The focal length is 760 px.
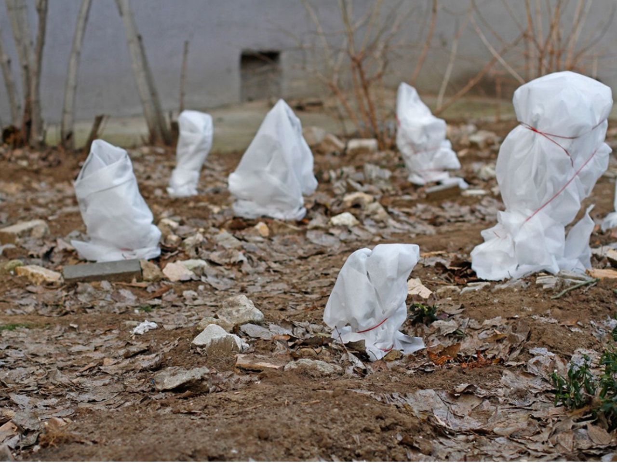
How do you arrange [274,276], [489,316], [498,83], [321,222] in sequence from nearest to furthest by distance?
[489,316], [274,276], [321,222], [498,83]

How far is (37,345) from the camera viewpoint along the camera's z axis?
12.6 ft

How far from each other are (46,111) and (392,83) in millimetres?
5288

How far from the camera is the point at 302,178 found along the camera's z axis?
21.0 ft

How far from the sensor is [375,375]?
3.11 meters

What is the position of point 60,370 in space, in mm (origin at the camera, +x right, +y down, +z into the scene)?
(-1137, 637, 3484)

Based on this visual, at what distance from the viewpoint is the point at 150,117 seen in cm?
967

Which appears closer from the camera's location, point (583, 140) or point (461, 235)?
point (583, 140)

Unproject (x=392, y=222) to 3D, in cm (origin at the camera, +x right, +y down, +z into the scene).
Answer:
(69, -7, 620)

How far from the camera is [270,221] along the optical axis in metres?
6.12

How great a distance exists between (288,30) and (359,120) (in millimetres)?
1784

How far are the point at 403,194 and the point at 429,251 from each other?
238cm

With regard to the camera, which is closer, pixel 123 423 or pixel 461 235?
pixel 123 423

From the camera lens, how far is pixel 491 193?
7.24m

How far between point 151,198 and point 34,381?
13.7 ft

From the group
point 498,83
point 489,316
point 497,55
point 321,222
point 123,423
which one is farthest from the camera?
point 498,83

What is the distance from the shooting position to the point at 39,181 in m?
8.16

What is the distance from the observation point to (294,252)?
5.61 m

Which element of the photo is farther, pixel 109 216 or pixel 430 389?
pixel 109 216

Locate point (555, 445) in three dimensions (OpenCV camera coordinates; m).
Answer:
(0.85, 0.73, 2.61)

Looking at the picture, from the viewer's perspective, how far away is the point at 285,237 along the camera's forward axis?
5887 mm

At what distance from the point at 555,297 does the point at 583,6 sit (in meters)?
8.68

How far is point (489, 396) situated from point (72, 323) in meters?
2.34
